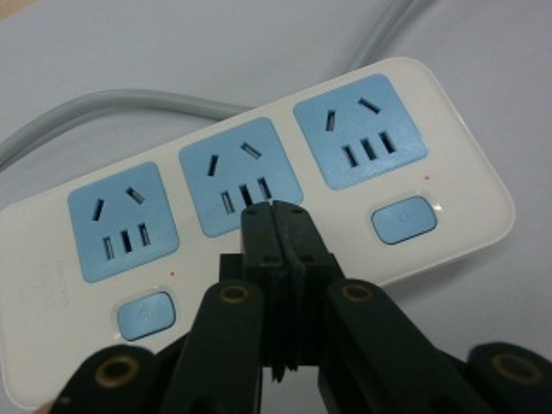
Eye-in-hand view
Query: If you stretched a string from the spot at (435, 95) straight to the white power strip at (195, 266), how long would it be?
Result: 98 millimeters.
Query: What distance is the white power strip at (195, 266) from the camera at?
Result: 116 millimeters.
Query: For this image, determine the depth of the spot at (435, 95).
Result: 131 millimeters.
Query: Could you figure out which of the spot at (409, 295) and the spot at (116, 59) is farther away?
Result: The spot at (116, 59).
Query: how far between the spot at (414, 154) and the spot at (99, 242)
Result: 107 millimeters.
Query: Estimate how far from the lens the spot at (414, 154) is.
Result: 124 millimeters.
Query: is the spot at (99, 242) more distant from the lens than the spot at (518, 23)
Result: Nope.
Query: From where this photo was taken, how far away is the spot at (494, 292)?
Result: 139 millimeters.
